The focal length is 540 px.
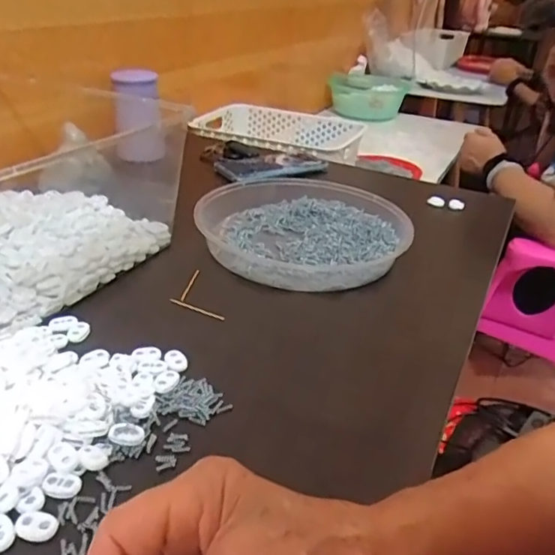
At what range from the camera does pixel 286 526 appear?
200 millimetres

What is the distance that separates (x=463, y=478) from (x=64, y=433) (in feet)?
0.765

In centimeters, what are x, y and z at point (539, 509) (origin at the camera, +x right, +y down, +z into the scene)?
(12.5, 11.0, 25.8)

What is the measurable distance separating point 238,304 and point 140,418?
160 mm

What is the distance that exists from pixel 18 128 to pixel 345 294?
0.485 metres

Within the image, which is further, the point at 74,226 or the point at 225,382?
the point at 74,226

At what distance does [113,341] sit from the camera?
43.4 cm

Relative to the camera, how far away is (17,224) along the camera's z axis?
0.545 meters

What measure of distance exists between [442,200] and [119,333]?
1.604 ft

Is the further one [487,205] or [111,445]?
[487,205]

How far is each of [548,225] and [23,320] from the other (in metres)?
0.904

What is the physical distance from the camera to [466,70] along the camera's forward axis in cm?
230.1

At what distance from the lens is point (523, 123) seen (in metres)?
1.855

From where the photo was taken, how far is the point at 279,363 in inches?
17.30

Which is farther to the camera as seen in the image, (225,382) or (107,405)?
(225,382)

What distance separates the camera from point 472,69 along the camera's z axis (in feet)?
7.279

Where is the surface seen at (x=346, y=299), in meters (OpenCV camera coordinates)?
(0.067, 0.021, 0.524)

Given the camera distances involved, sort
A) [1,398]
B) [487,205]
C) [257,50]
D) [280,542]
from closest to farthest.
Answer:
[280,542], [1,398], [487,205], [257,50]

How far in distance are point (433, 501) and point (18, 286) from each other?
37.9 cm

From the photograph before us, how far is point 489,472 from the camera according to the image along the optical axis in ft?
0.898

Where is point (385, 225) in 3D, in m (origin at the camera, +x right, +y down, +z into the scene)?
(0.124, -0.060, 0.624)

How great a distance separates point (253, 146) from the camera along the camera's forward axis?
3.169 ft

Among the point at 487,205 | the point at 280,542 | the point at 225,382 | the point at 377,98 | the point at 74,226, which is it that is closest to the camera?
the point at 280,542
